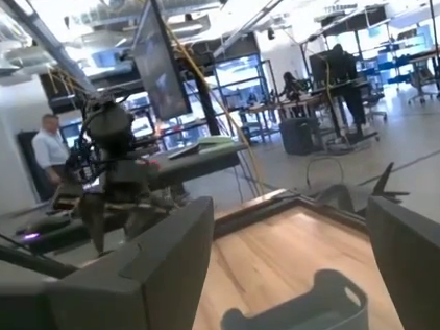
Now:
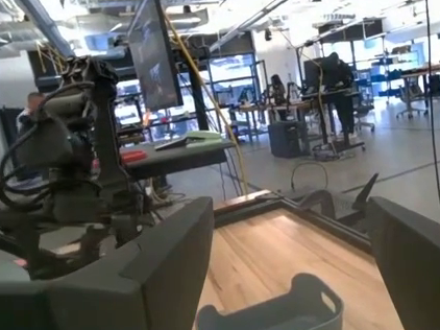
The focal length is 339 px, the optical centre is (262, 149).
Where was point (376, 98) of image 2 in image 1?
[386, 86]
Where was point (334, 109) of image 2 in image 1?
[343, 101]
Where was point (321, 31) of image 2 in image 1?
[324, 24]
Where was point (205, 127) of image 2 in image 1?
[217, 132]
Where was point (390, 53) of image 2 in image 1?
[396, 39]
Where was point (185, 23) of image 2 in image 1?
[187, 31]
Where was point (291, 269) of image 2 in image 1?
[312, 266]
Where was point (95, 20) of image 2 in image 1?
[100, 37]
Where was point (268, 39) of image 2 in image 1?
[271, 38]
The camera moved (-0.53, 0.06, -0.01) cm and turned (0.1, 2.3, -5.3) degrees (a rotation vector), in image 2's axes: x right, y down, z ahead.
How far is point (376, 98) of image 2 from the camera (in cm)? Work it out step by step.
Same point in image 1: (386, 86)
Lens distortion: small
Corrected for the turn = (386, 86) rotated by (-0.1, -2.3, 5.3) degrees = (376, 98)
Shift in x = 376 - 376 = 0 px, too small to triangulate
Depth by eye: about 526.8 cm
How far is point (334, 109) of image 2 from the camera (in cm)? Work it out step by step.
Same point in image 1: (343, 101)
Lens distortion: small
Corrected for the turn = (343, 101) rotated by (-0.1, -2.3, 5.3) degrees = (333, 109)
Shift in x = 333 - 334 = -1 px, too small to triangulate
Depth by eye: about 475.9 cm
